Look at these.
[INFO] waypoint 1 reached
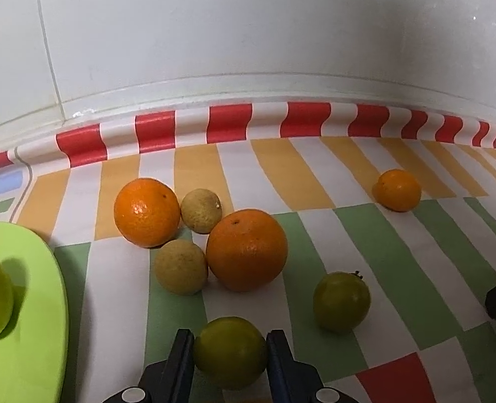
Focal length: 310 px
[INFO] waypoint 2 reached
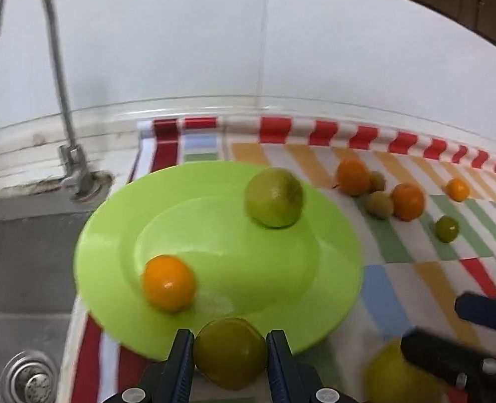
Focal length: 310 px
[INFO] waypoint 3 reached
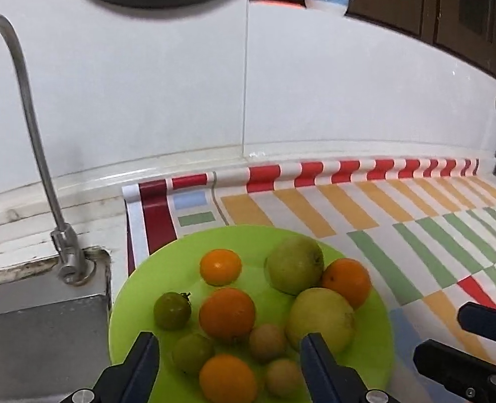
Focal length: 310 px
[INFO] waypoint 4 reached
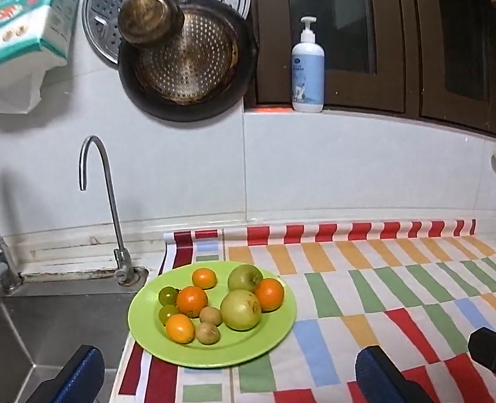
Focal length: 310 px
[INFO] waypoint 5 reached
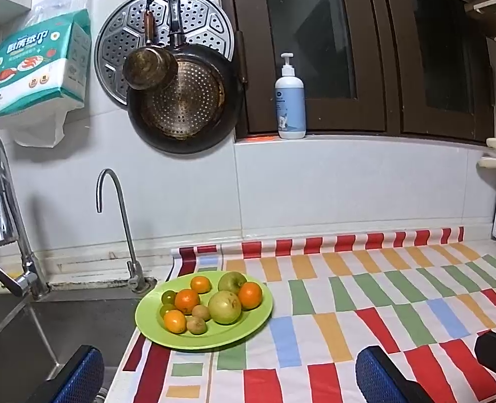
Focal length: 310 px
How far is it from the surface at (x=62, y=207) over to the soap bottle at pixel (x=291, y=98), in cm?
57.4 cm

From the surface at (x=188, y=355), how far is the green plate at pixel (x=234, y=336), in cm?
6.8 cm

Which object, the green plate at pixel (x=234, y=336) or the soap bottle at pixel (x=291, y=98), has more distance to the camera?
the soap bottle

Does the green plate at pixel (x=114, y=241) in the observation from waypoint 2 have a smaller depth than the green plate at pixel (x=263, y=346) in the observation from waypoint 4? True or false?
true

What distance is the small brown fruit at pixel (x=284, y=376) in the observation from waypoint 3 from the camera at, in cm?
16.5 cm

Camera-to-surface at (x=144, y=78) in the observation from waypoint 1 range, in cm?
25.5 cm

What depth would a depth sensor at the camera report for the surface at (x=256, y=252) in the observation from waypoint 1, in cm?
14.2 cm

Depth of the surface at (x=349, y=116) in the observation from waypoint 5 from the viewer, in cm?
69.1 cm

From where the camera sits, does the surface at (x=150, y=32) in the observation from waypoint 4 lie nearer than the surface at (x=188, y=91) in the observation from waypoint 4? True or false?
true

